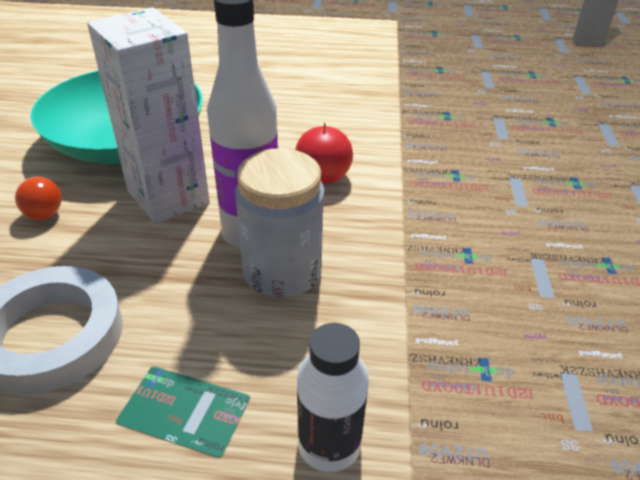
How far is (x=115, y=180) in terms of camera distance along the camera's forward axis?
0.661 m

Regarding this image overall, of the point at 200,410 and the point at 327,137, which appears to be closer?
the point at 200,410

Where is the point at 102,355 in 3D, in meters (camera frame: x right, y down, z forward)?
(-0.173, 0.092, 0.473)

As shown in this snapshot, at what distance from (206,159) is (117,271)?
0.195m

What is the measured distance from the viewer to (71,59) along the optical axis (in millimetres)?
885

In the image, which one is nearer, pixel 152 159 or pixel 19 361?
pixel 19 361

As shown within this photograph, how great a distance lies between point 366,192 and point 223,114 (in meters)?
0.216

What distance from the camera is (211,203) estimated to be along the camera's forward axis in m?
0.634

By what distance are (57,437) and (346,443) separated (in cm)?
20.9

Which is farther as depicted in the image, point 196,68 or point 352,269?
point 196,68

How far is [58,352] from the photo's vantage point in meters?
0.455

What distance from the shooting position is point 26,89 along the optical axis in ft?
2.670

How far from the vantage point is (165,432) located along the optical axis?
43.2cm

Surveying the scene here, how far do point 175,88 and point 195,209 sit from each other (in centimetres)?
13.8

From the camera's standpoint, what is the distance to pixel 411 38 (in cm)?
277.9

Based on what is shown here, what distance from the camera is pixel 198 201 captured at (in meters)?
0.623

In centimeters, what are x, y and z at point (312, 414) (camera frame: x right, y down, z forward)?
(-0.5, 10.9, 37.1)
